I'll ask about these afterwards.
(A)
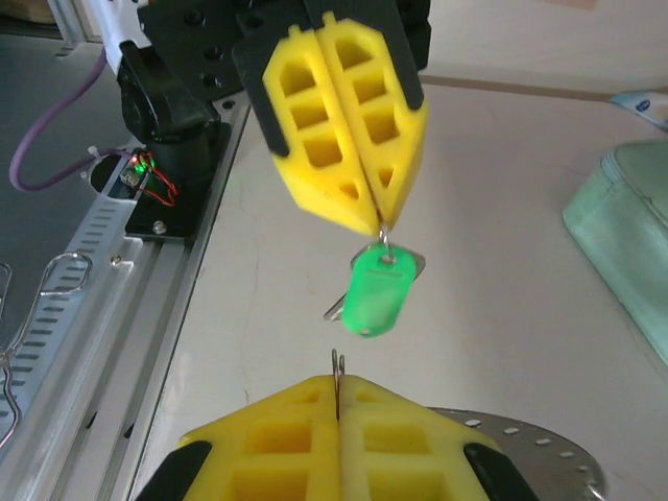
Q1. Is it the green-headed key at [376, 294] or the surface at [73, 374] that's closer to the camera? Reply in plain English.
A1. Of the green-headed key at [376, 294] and the surface at [73, 374], nearest the camera position is the green-headed key at [376, 294].

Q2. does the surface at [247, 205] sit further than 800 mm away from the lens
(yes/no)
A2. no

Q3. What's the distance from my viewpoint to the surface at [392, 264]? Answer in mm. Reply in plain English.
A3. The surface at [392, 264] lies at roughly 128 mm from the camera.

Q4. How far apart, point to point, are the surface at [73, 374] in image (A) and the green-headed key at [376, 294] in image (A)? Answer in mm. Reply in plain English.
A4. The straight-line distance between the surface at [73, 374] in image (A) and the green-headed key at [376, 294] in image (A) is 296 mm.

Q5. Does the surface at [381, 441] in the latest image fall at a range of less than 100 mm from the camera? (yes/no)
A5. yes

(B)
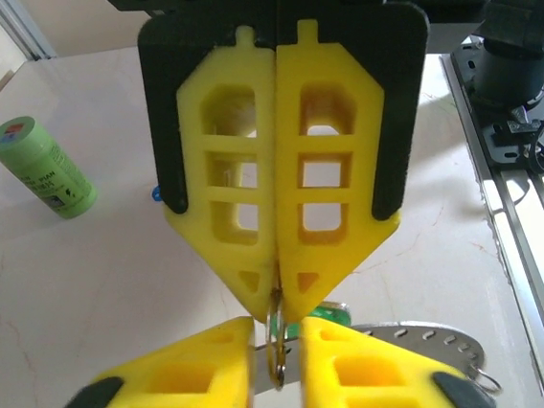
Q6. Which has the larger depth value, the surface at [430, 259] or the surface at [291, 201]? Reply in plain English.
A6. From the camera's viewpoint, the farther of the surface at [430, 259] and the surface at [291, 201] is the surface at [430, 259].

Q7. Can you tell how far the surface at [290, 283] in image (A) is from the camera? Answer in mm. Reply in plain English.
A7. From where the picture was taken, the surface at [290, 283] in image (A) is about 387 mm away.

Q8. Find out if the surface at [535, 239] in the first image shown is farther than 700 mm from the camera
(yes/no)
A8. no

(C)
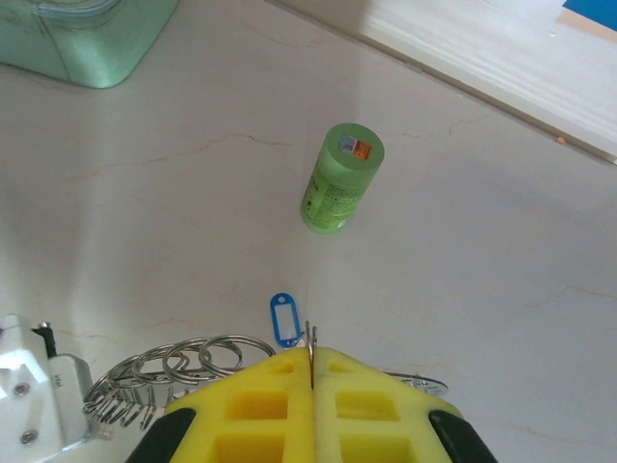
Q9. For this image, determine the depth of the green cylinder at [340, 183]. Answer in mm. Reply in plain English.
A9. Relative to the camera, the green cylinder at [340, 183] sits at a depth of 302 mm.

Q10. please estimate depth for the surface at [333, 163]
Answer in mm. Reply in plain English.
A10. The distance from the camera to the surface at [333, 163] comes out to 291 mm.

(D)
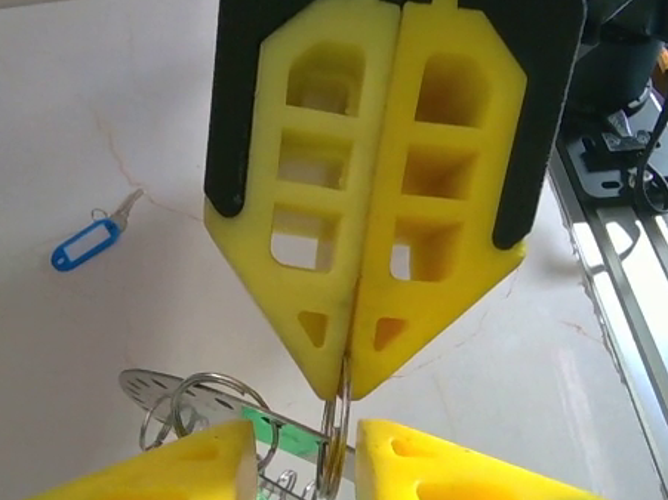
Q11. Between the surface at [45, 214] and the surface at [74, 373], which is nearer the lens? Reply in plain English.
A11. Checking the surface at [74, 373] against the surface at [45, 214], the one with less depth is the surface at [74, 373].

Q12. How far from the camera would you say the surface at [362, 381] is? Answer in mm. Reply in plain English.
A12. In this image, the depth of the surface at [362, 381] is roughly 94 mm.

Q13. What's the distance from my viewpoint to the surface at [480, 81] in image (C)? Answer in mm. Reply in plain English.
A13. The distance between the lens and the surface at [480, 81] in image (C) is 536 mm.

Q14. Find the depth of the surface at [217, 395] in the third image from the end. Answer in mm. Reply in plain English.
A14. Seen from the camera, the surface at [217, 395] in the third image from the end lies at a depth of 61 mm.

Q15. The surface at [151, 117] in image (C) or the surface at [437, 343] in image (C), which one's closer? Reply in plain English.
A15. Comparing the surface at [437, 343] in image (C) and the surface at [151, 117] in image (C), the smaller distance from the camera belongs to the surface at [437, 343] in image (C).

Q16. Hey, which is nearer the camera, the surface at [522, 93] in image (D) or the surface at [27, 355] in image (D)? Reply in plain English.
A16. Checking the surface at [522, 93] in image (D) against the surface at [27, 355] in image (D), the one with less depth is the surface at [522, 93] in image (D).

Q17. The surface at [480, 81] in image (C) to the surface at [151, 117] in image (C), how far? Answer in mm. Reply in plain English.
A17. The surface at [480, 81] in image (C) and the surface at [151, 117] in image (C) are 444 mm apart.

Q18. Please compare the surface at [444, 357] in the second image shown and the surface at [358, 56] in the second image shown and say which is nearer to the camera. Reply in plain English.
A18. Between the surface at [444, 357] in the second image shown and the surface at [358, 56] in the second image shown, the lens is nearest to the surface at [358, 56] in the second image shown.

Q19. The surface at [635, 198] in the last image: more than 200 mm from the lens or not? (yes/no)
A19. yes

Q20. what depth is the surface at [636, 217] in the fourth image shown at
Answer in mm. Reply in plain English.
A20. The range from the camera to the surface at [636, 217] in the fourth image shown is 361 mm.

